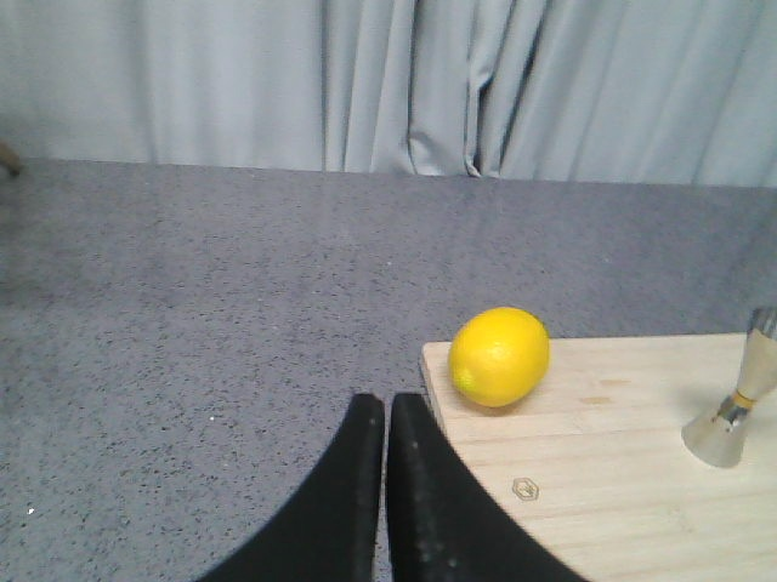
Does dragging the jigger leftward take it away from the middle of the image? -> no
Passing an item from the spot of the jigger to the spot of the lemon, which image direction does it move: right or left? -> left
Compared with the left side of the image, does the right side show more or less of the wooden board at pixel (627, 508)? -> more
